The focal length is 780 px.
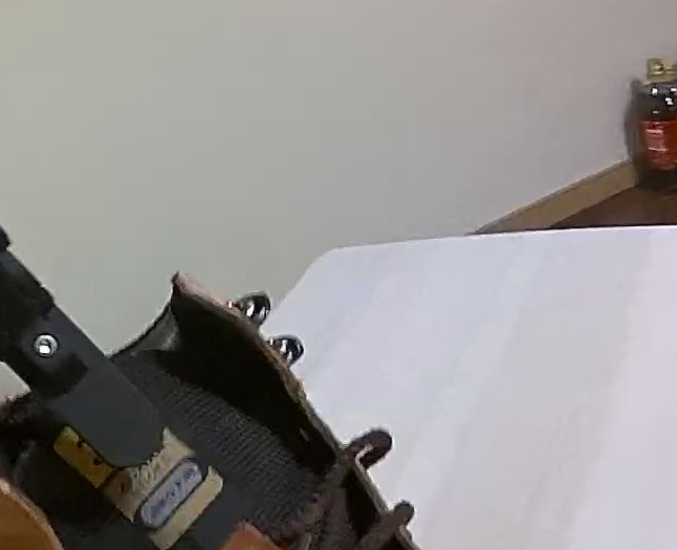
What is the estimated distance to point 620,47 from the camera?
2.010 m

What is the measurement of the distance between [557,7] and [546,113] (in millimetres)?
287

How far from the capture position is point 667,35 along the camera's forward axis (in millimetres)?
2054

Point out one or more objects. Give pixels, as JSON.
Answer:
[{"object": "dark brown lace", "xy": [365, 549]}]

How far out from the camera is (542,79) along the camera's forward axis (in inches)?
76.61

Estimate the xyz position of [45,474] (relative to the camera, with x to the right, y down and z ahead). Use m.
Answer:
(-0.079, 0.051, 0.194)

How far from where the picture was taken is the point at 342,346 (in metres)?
0.548

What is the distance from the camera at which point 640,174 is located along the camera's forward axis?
216.4 centimetres

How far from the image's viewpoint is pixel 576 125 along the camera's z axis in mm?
2033

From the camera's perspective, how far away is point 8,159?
1498 millimetres

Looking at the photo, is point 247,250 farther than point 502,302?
Yes

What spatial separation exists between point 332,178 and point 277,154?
0.149 m

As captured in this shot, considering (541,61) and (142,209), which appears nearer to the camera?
(142,209)

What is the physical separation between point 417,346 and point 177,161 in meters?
1.229

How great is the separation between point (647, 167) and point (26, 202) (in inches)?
64.17

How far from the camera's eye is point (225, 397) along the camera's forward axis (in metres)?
0.226

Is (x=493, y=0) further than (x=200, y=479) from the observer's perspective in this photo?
Yes

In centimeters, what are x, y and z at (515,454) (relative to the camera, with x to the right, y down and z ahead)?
(9.4, 9.1, 39.6)
